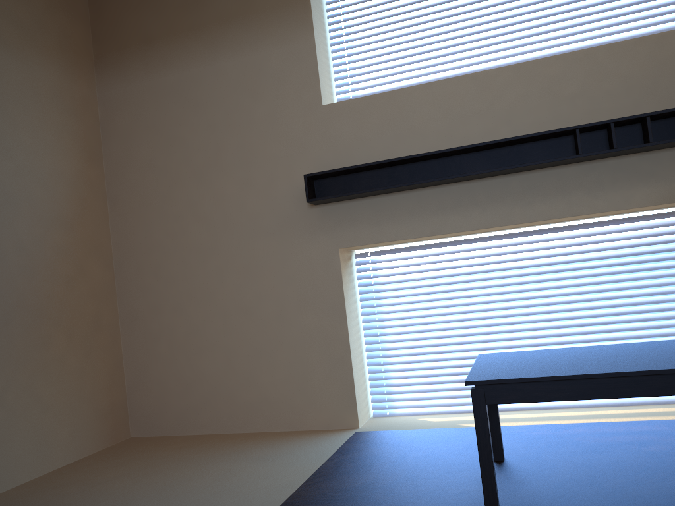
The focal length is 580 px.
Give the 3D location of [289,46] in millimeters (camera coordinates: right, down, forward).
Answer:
(-383, -1782, 4689)

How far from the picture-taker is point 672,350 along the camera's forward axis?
110 inches

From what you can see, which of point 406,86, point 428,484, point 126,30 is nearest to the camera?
point 428,484

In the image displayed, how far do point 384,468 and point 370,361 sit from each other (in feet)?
4.83

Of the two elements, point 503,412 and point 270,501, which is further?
point 503,412

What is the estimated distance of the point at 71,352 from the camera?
180 inches

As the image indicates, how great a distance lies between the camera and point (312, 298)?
4.62m

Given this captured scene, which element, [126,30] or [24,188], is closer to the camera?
[24,188]

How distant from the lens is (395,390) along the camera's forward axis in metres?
4.78

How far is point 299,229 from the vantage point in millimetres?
4660

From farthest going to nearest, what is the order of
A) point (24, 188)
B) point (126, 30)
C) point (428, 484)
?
point (126, 30) > point (24, 188) > point (428, 484)

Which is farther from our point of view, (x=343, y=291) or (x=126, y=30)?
(x=126, y=30)

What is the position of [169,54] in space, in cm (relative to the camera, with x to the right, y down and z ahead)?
(-145, -184, 502)

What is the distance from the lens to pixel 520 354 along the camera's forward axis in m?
3.27

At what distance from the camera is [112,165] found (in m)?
5.19

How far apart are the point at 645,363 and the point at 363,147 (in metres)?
2.63

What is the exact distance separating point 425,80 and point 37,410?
3866mm

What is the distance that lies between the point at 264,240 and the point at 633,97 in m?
2.87

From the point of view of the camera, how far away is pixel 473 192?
4253 millimetres

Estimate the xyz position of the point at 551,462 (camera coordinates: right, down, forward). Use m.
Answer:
(1.18, 1.07, 3.22)

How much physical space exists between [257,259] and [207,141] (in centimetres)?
110

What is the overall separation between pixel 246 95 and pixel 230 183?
735 millimetres

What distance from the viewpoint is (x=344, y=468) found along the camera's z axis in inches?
139
